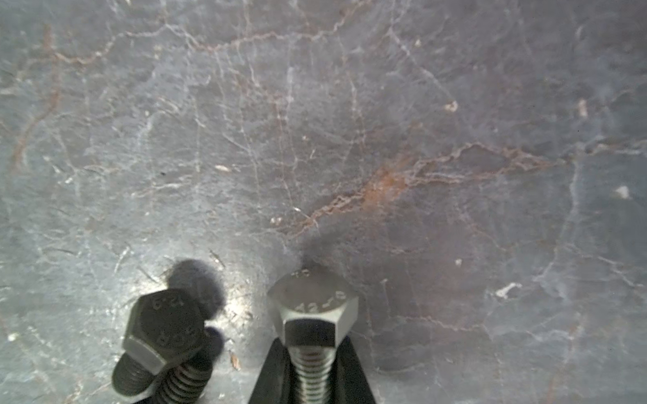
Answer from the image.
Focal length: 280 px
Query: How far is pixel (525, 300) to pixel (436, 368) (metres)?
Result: Roughly 0.039 m in a straight line.
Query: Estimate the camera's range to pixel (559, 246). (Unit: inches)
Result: Around 3.8 in.
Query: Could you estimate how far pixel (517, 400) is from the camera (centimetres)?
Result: Somewhere near 10.7 cm.
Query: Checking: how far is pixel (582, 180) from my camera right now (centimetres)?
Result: That's 9.4 cm.
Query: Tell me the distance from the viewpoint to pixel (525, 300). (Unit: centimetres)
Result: Pixel (525, 300) sits about 10.0 cm away.
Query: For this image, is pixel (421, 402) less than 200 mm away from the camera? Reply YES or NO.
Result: YES
